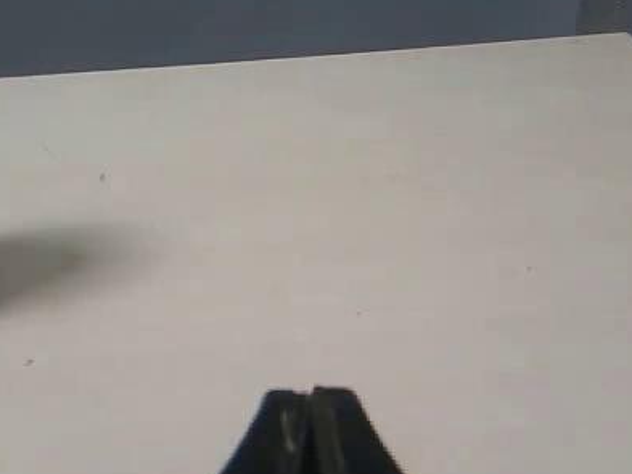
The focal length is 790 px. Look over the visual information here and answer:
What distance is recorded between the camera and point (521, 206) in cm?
47.6

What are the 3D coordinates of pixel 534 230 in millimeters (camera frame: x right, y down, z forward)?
(125, -4, 455)

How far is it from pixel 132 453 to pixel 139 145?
0.906 ft

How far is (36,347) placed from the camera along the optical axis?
0.39 metres

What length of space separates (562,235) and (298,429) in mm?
377

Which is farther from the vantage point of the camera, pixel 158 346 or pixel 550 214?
pixel 550 214

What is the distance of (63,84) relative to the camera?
0.64 meters

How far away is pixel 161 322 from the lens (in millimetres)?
399

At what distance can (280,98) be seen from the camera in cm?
60.9

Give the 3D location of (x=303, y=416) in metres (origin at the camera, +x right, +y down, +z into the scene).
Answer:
(-0.002, 0.024, 0.105)

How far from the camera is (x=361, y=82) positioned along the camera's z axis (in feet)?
2.06

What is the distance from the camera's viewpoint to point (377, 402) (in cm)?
35.0

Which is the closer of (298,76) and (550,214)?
(550,214)

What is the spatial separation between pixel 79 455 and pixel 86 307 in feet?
0.32

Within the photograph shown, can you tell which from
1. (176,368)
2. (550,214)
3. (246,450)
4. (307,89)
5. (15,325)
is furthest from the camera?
(307,89)

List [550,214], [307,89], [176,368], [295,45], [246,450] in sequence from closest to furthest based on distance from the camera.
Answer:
1. [246,450]
2. [176,368]
3. [550,214]
4. [307,89]
5. [295,45]

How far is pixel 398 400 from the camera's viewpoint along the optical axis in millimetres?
350

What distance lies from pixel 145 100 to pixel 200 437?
34.7 centimetres

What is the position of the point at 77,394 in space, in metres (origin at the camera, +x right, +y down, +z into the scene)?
(-0.108, 0.071, 0.360)

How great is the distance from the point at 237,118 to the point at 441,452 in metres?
0.33

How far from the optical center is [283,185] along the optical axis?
0.51 meters

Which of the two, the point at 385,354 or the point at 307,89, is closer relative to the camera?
the point at 385,354

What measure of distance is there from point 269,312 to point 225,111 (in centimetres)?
23.7
